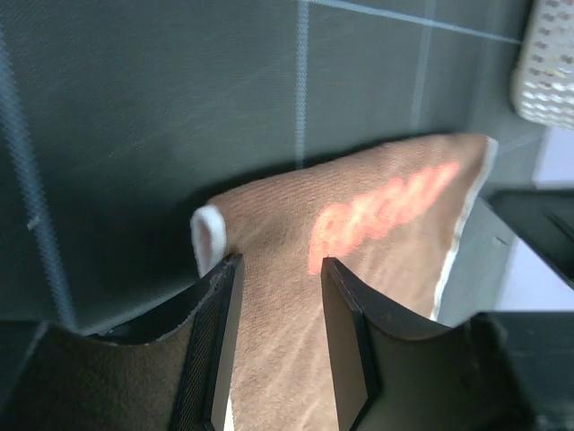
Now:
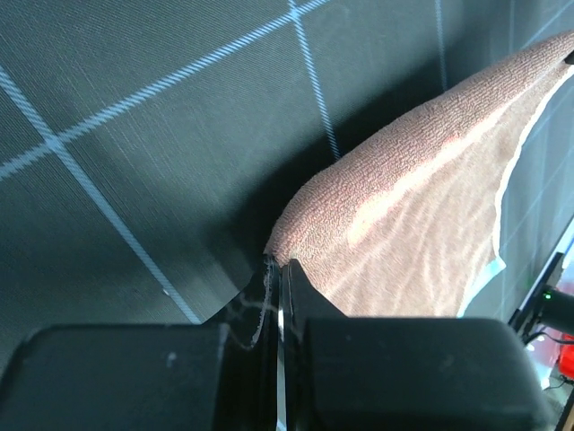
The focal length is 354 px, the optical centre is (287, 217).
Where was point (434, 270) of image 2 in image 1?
hidden
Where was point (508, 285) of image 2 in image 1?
hidden
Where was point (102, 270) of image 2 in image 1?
out of view
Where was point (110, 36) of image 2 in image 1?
out of view
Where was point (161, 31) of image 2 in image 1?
out of view
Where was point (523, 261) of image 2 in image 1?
hidden
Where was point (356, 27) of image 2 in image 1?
[353, 50]
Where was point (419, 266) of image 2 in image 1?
hidden
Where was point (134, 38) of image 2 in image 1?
out of view
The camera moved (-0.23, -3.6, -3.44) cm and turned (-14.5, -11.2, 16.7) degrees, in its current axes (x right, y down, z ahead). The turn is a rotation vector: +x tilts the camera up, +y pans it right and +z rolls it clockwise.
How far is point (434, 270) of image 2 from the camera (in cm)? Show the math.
Same point in image 1: hidden, so can't triangulate
Estimated depth ≈ 27.6 cm
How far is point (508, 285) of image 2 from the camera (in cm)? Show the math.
Same point in image 1: hidden, so can't triangulate
Estimated depth ≈ 47.4 cm
